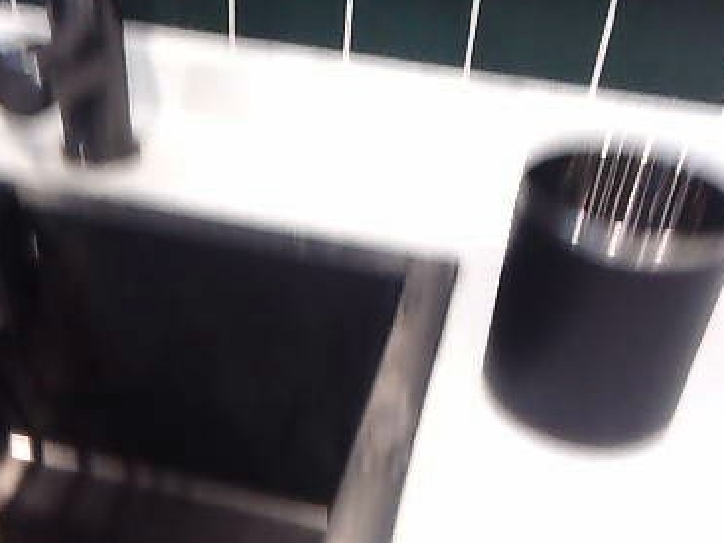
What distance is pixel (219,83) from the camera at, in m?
0.594 m
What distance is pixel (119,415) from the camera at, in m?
0.577 m
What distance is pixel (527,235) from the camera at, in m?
0.346 m
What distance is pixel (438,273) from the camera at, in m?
0.474 m
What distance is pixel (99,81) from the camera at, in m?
0.520 m
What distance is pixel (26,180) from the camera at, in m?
0.515 m
